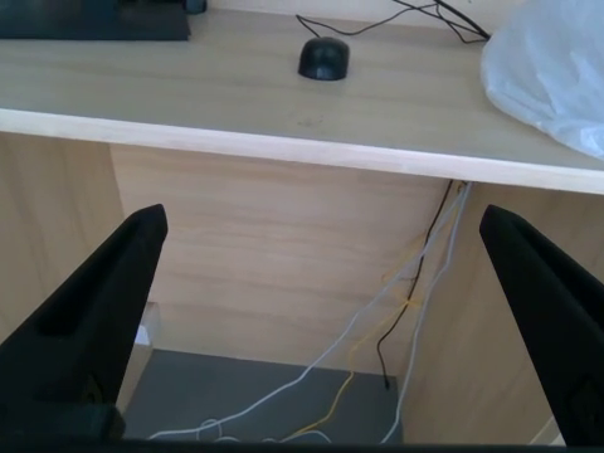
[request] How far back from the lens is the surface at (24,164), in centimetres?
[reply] 58.0
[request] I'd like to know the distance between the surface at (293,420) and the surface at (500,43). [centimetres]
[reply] 96.3
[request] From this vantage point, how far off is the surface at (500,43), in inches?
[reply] 14.7
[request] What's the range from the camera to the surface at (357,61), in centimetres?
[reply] 47.3
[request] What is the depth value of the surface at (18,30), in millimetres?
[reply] 444
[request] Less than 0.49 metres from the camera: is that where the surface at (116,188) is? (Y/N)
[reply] N
